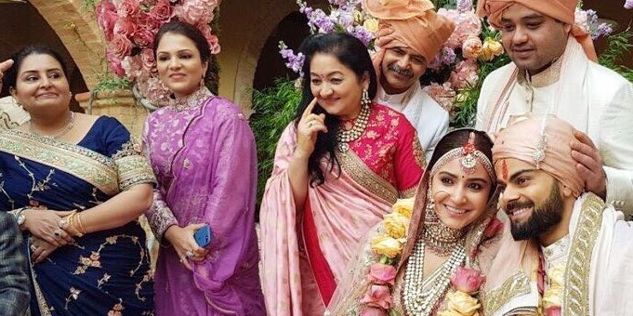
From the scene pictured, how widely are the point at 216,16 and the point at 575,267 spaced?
3017mm

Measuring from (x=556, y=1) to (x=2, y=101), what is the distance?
8.27 feet

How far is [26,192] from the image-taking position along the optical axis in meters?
3.09

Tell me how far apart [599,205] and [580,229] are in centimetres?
11

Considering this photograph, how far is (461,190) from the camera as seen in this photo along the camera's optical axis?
2.72 metres

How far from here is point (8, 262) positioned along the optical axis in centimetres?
287

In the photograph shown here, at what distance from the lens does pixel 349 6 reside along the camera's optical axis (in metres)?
3.95

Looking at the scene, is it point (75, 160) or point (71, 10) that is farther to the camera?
point (71, 10)

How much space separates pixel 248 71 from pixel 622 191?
668cm

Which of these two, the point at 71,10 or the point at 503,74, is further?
the point at 71,10

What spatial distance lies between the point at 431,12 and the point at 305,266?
113 centimetres

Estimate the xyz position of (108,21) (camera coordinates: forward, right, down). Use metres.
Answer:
(4.02, -0.99, -0.65)

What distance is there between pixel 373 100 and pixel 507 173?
894 millimetres

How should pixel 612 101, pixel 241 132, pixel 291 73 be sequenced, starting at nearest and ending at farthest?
pixel 612 101, pixel 241 132, pixel 291 73

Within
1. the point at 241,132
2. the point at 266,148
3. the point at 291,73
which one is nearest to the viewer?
the point at 241,132

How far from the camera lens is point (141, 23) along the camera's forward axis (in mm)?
3868

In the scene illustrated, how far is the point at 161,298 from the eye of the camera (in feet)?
11.3

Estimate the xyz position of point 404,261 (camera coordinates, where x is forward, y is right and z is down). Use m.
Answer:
(2.81, 0.30, 0.35)

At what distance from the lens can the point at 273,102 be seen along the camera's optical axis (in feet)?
17.8

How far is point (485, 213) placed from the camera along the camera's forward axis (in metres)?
2.79

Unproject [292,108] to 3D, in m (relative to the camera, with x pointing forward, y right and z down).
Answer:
(4.43, -0.13, -0.26)

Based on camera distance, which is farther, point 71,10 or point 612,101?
point 71,10

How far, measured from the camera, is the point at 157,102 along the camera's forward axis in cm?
415
